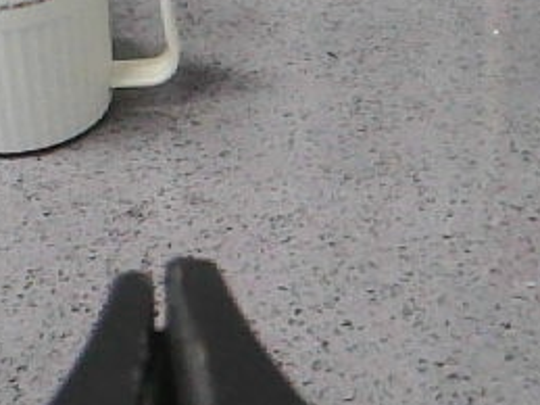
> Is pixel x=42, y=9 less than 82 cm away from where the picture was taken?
Yes
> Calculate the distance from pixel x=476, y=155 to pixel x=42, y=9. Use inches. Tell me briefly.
The distance of pixel x=476, y=155 from pixel x=42, y=9 is about 7 in.
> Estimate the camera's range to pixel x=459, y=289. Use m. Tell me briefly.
From the viewpoint of this photo, pixel x=459, y=289 is 0.33 m away.
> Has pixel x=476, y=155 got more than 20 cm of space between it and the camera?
Yes
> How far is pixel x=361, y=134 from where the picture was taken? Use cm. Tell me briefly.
Looking through the camera, pixel x=361, y=134 is about 40 cm away.
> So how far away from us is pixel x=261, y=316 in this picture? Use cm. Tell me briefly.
The estimated depth of pixel x=261, y=316 from the camera is 32 cm.
